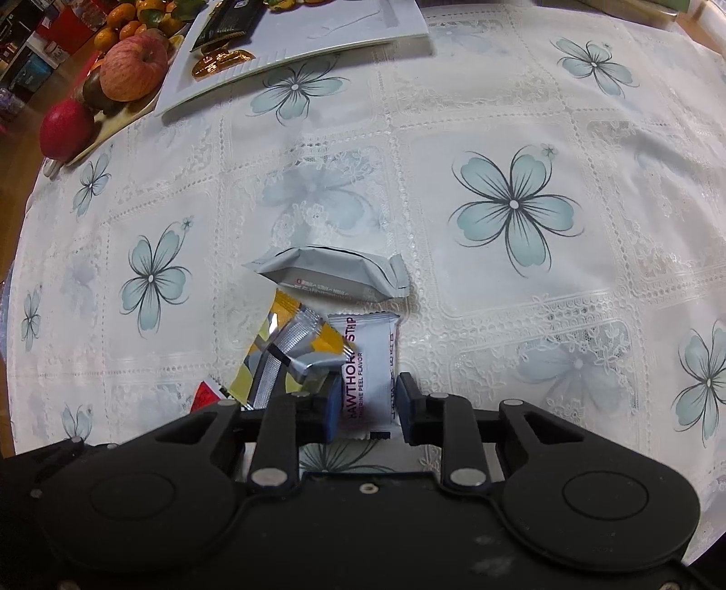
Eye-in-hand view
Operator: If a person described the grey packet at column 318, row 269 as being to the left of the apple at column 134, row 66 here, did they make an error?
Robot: Yes.
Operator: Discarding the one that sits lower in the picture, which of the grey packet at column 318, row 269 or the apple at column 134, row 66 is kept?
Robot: The apple.
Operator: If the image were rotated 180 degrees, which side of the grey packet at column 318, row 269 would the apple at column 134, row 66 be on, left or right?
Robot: Right.
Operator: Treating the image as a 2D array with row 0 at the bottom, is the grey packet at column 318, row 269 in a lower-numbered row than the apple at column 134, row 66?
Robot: Yes.
